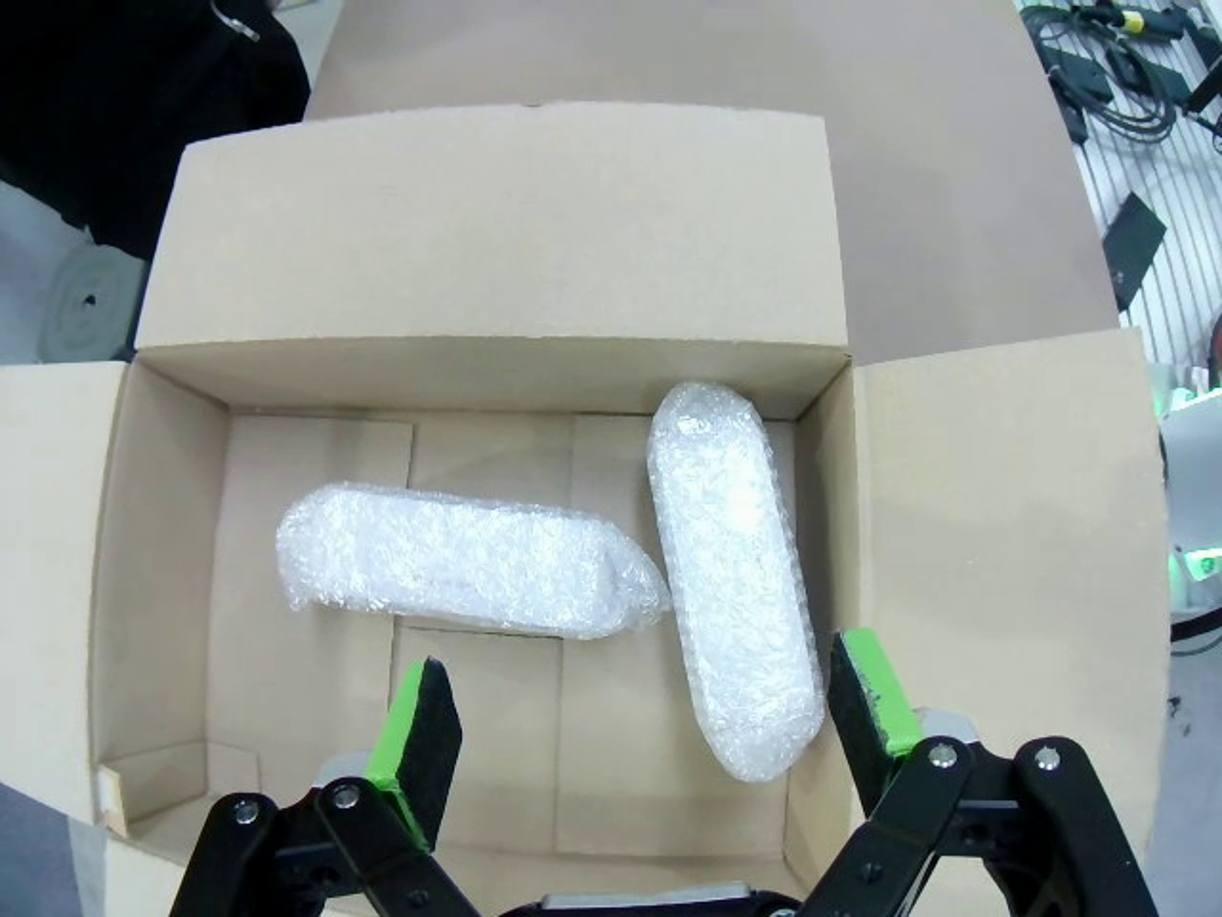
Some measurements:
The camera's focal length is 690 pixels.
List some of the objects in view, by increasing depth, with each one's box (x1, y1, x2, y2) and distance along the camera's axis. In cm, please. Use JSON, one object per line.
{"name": "bubble-wrapped package", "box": [649, 384, 825, 781], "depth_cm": 28.2}
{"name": "open cardboard box", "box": [0, 105, 1167, 915], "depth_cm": 28.4}
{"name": "bubble-wrapped package", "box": [277, 483, 670, 638], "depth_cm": 28.8}
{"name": "black flat plate", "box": [1104, 193, 1167, 311], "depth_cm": 54.8}
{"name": "black flat plate", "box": [1037, 44, 1113, 103], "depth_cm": 59.1}

